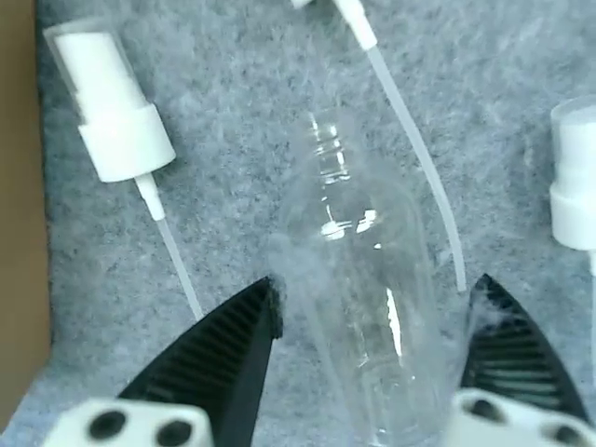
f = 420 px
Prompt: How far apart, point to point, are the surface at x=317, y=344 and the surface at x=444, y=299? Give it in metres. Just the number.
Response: 0.055

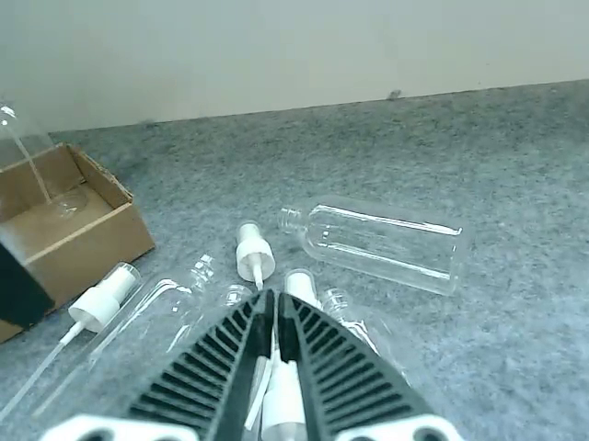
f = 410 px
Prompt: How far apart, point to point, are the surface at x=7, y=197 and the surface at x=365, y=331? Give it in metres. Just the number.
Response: 0.320

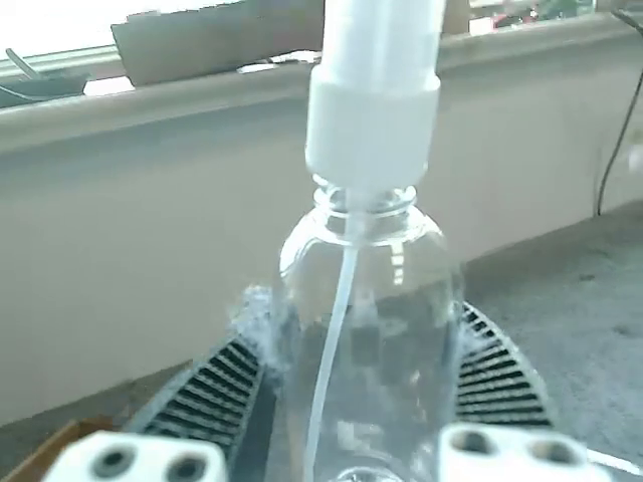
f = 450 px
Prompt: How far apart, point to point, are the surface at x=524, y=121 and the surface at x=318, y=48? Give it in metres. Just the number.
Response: 0.300

